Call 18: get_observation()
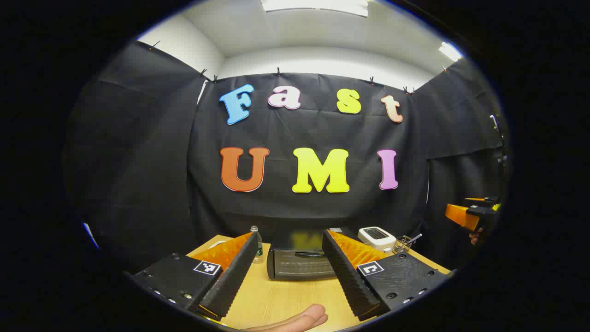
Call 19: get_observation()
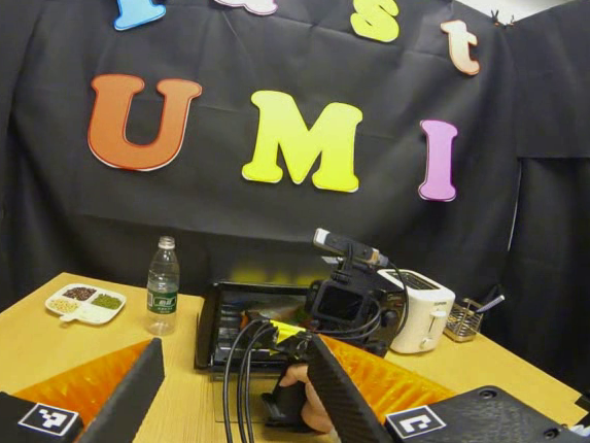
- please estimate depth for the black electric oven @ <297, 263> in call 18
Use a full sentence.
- Along the camera's viewing axis, the black electric oven @ <297, 263> in call 18 is 37.0 cm out.
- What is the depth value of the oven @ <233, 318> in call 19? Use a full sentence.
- Seen from the camera, the oven @ <233, 318> in call 19 lies at a depth of 46.6 cm.
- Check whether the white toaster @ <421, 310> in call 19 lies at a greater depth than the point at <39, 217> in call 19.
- nope
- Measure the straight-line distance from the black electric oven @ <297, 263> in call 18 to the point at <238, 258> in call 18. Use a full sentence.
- In the real scene, the black electric oven @ <297, 263> in call 18 and the point at <238, 258> in call 18 are separated by 38.7 cm, point to point.
